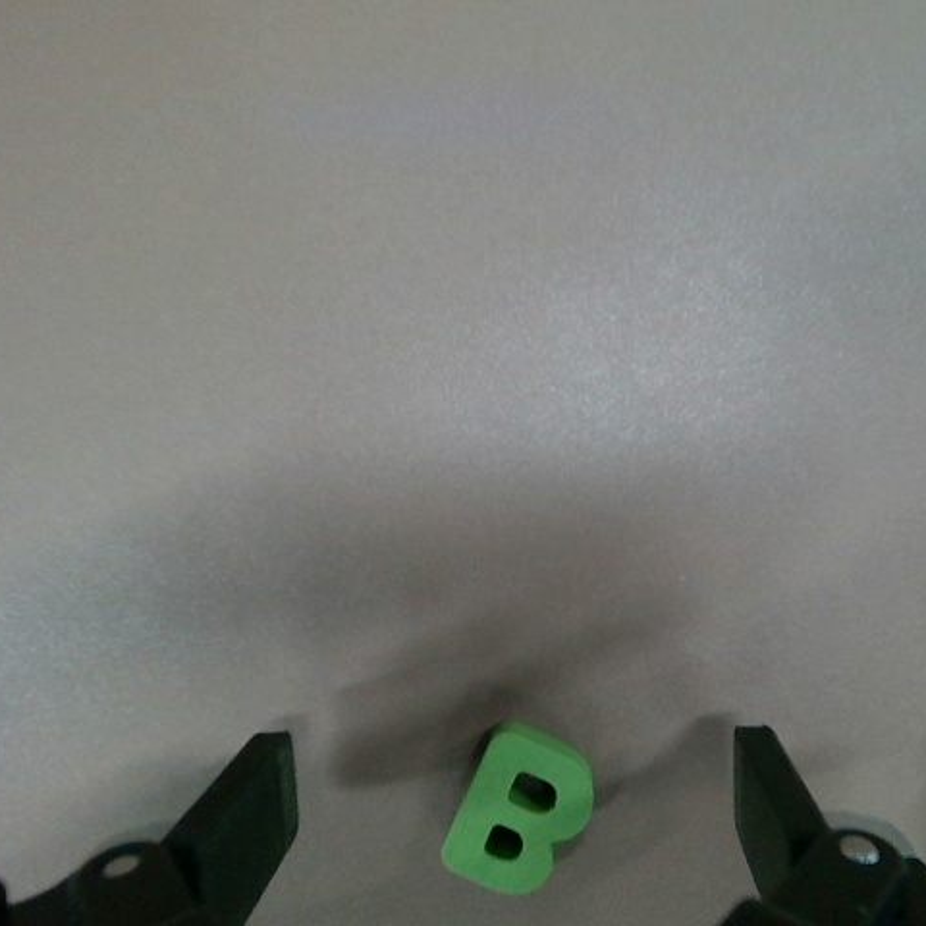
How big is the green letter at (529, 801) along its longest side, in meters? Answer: About 0.034 m
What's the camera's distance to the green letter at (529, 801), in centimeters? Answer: About 15.3 cm
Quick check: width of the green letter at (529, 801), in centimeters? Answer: About 2.3 cm
